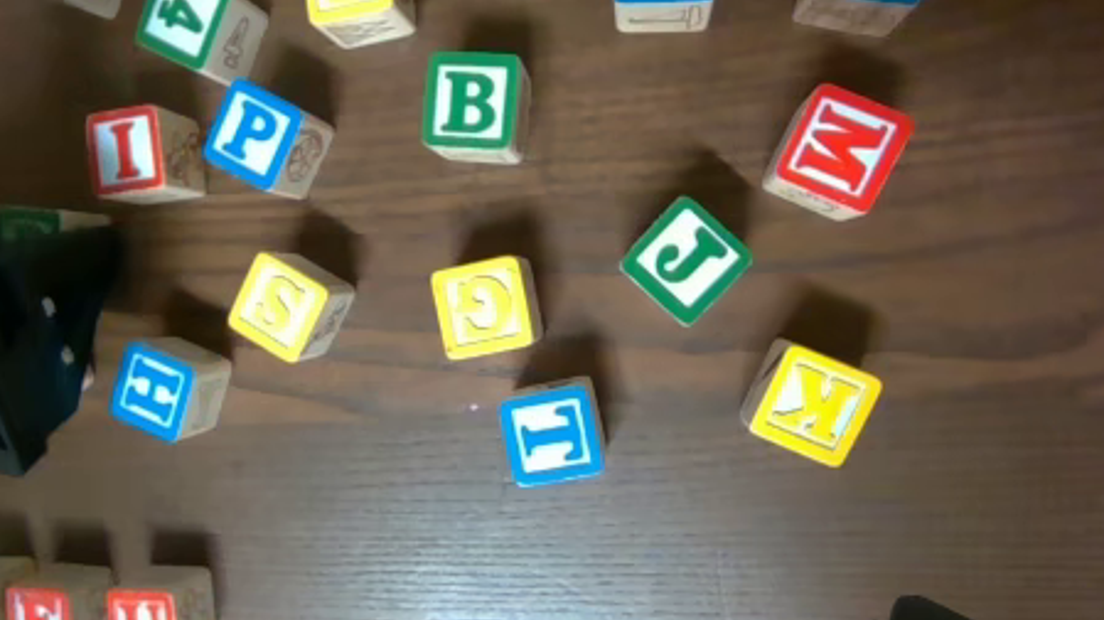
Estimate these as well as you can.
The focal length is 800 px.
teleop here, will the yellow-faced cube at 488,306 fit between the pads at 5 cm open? yes
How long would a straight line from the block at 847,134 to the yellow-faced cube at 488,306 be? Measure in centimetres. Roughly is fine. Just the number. 12
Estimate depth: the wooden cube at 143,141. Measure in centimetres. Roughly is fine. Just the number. 29
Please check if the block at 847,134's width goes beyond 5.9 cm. no
